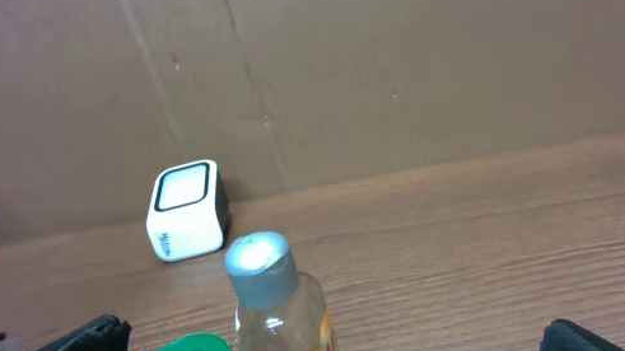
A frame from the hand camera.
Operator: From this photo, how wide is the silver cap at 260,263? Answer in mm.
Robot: 29
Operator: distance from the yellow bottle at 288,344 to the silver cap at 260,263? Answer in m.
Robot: 0.042
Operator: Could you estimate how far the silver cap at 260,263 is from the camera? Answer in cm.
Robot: 18.3
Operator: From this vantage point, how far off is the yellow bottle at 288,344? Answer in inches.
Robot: 7.6
